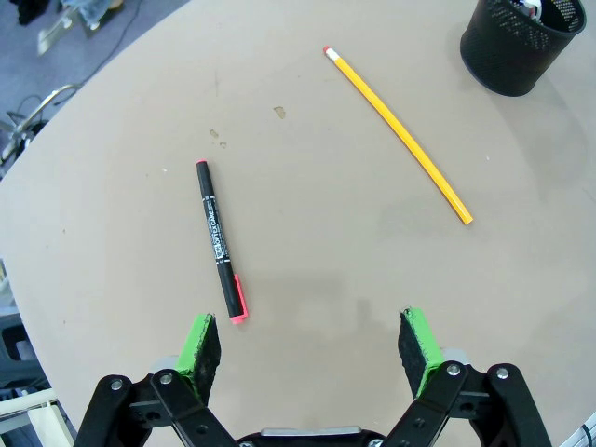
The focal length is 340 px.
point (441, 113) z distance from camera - 24.7 cm
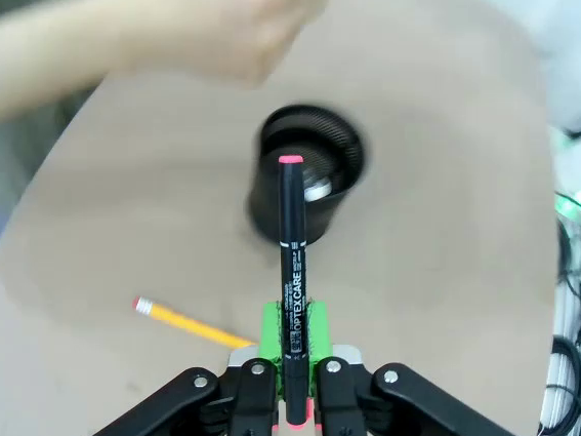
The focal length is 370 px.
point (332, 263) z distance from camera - 33.2 cm
